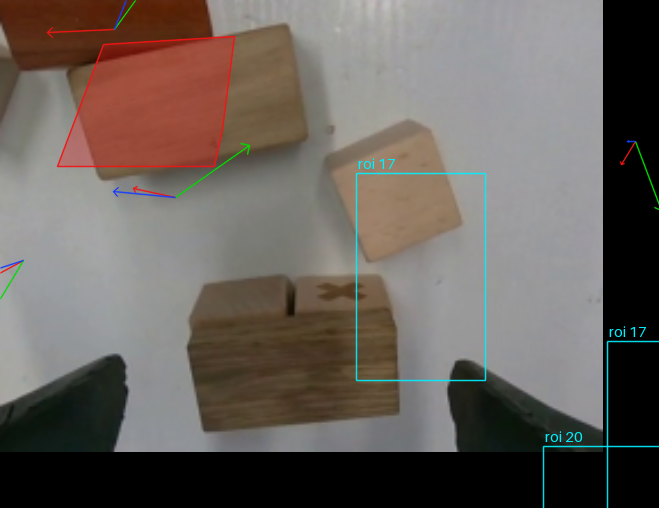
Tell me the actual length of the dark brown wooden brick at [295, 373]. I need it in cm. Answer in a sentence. From one end to the other, the dark brown wooden brick at [295, 373] is roughly 5.9 centimeters.
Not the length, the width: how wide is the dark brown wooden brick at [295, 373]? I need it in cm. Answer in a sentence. The true width of the dark brown wooden brick at [295, 373] is 3.2 centimeters.
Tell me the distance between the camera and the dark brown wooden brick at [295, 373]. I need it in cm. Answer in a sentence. The z-distance from the camera to the dark brown wooden brick at [295, 373] is 16.3 centimeters.
